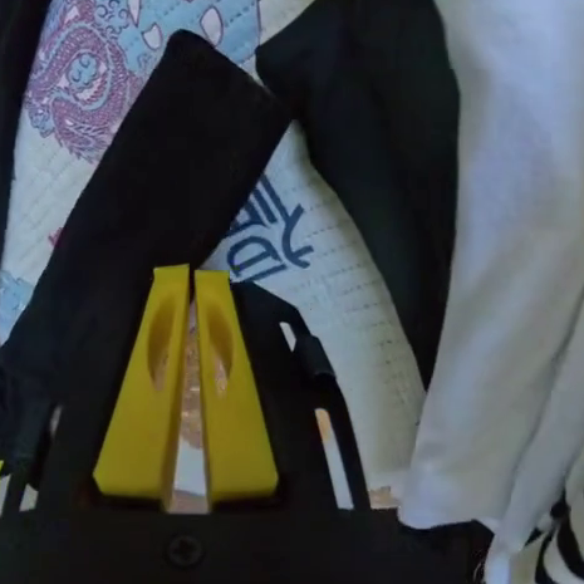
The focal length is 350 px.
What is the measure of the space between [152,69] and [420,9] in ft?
0.438

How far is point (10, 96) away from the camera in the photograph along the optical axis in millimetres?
170

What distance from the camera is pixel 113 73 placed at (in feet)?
0.517

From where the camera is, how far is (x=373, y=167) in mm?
154

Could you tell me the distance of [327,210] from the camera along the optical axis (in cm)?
18.1

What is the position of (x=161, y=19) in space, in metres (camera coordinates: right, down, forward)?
(-0.058, -0.140, 0.139)

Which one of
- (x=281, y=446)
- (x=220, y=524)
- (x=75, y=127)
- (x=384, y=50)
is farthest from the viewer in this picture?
(x=75, y=127)

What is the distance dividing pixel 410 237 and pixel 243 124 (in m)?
0.094

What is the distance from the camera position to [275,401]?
0.078 m

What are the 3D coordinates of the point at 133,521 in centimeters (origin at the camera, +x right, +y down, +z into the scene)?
(-2.3, 3.7, 4.5)

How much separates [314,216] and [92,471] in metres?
0.157

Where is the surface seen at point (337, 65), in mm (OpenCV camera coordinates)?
(24, -95, 135)

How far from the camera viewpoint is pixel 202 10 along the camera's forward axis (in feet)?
0.445

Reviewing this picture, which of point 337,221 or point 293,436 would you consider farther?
point 337,221

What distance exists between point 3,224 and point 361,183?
303 mm

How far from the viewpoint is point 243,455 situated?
65mm

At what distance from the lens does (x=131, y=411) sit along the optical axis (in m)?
0.067

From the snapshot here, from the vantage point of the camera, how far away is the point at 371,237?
173 millimetres

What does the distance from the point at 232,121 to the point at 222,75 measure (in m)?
0.022

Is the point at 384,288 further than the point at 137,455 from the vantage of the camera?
Yes

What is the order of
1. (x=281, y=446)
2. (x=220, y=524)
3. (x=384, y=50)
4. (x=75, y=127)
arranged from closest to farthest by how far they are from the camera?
(x=220, y=524) < (x=281, y=446) < (x=384, y=50) < (x=75, y=127)

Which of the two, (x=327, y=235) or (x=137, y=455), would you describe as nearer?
(x=137, y=455)
